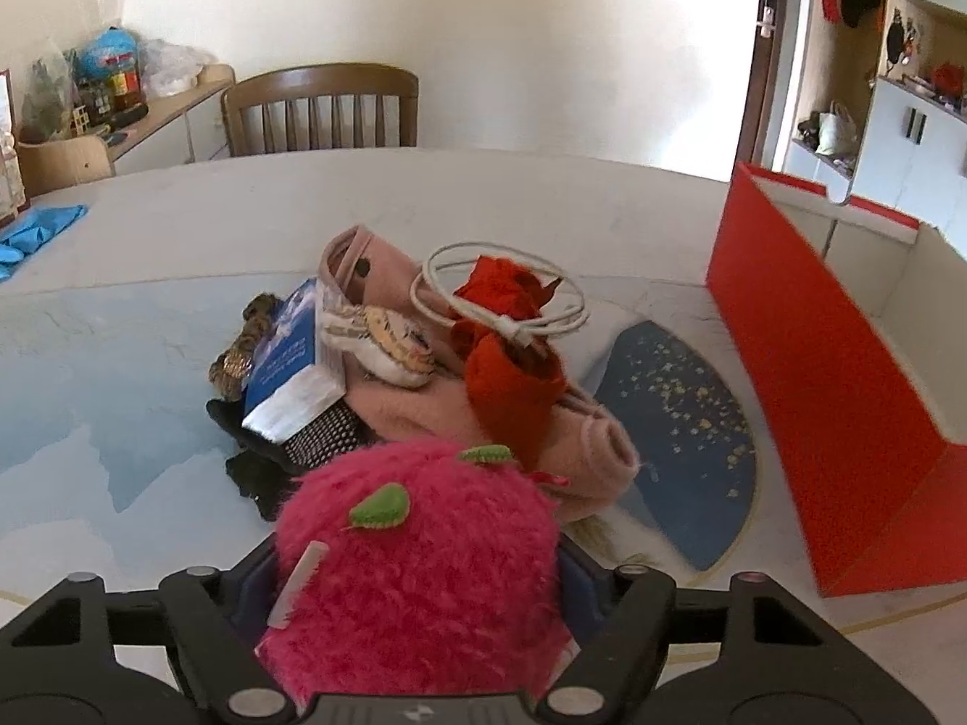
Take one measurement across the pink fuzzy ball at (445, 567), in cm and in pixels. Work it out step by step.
Real size ~ 6.5 cm
Opposite edges: (279, 574), (556, 563)
Apparent size = sqrt((556 - 279)**2 + (574 - 563)**2) = 277 px
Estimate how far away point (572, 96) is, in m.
1.076
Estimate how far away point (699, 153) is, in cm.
113.2
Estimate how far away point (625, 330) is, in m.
0.336
